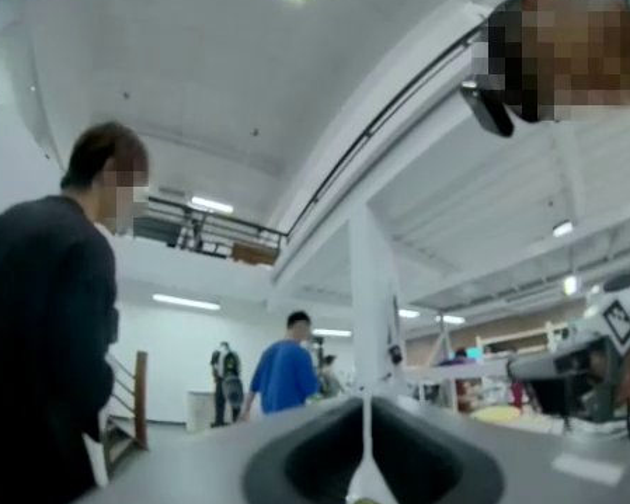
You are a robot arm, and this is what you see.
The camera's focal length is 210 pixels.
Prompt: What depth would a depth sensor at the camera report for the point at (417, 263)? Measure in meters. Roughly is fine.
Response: The point at (417, 263) sits about 2.4 meters away.

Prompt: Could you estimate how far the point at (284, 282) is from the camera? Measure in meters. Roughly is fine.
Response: 3.1 meters, roughly.

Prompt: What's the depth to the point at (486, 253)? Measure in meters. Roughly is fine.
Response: About 2.3 meters.

